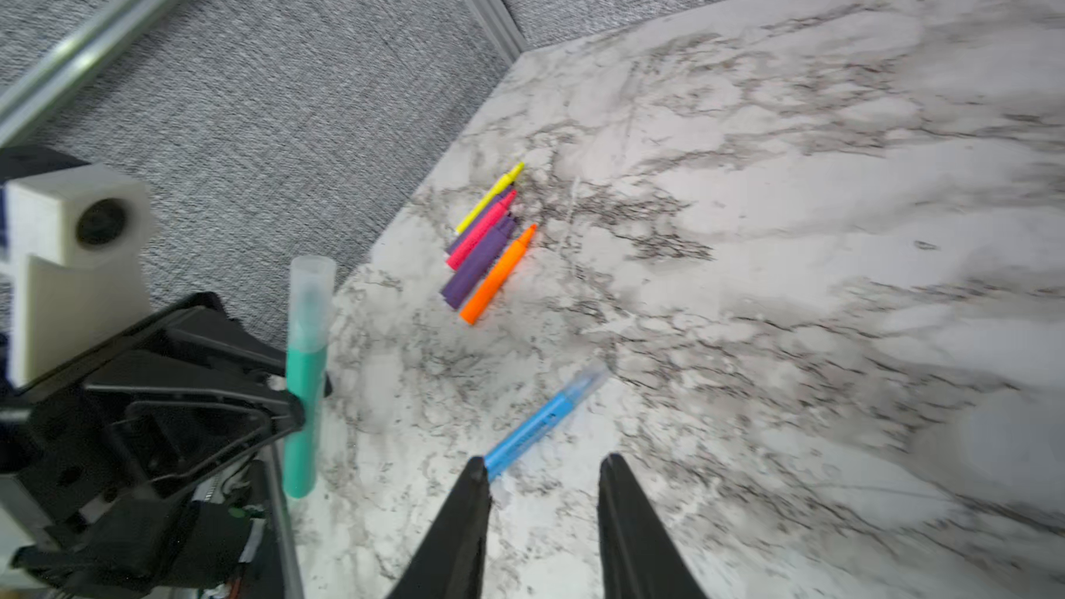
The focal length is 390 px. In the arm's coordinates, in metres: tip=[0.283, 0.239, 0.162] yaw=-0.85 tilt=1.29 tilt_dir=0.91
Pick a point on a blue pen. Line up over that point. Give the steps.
Blue pen: pixel (535, 423)
Spot straight below the gripper: (724, 574)
Gap right in the image ≈ -0.101 m
Gap up in the image ≈ 0.085 m
Image right, in the arm's axes = (cos(yaw), sin(yaw)) = (cos(-0.85), sin(-0.85)) = (0.660, -0.751)
Image up, in the arm's axes = (-sin(yaw), cos(yaw)) = (0.751, 0.660)
Move = gap right × image right + gap up × image up = -0.101 × (0.660, -0.751) + 0.085 × (0.751, 0.660) = (-0.003, 0.132) m
Target = tip + move = (0.283, 0.239) + (-0.003, 0.132) = (0.280, 0.371) m
Distance to move = √((-0.003)² + 0.132²) = 0.132 m
Lined up already (within 0.02 m)? 0.132 ≥ 0.02, so no
